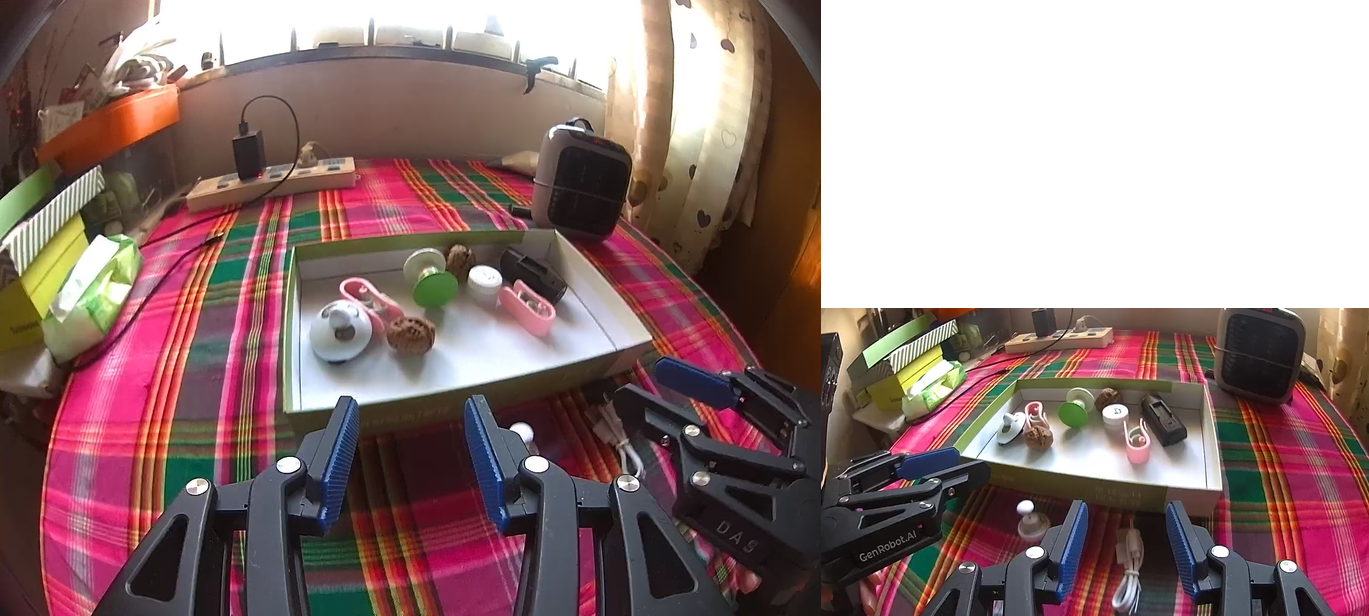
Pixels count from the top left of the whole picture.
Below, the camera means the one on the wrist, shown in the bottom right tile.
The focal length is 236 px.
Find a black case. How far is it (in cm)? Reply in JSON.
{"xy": [1163, 421], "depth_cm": 22.4}
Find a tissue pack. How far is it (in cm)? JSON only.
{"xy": [935, 388], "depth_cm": 31.1}
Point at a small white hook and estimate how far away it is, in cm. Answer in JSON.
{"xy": [1029, 520], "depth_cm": 15.2}
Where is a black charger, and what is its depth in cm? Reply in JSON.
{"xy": [1044, 320], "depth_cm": 44.5}
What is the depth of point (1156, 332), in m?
0.52
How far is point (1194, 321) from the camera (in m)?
0.51
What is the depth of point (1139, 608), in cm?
12.3
